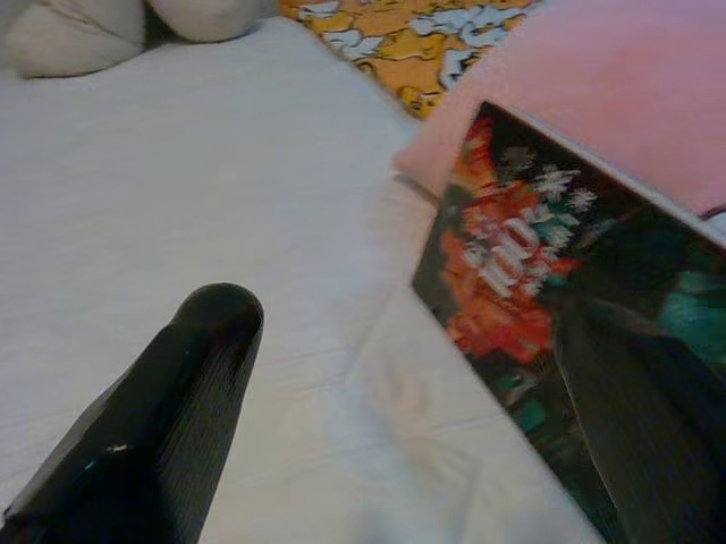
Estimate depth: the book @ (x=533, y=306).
The depth is 10.3 in.
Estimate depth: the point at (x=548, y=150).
The depth is 9.9 in.
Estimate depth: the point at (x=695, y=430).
The depth is 2.4 in.
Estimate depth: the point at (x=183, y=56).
The depth is 34.5 in.
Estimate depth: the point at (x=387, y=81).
The depth is 26.0 in.
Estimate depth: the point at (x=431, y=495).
The depth is 9.4 in.
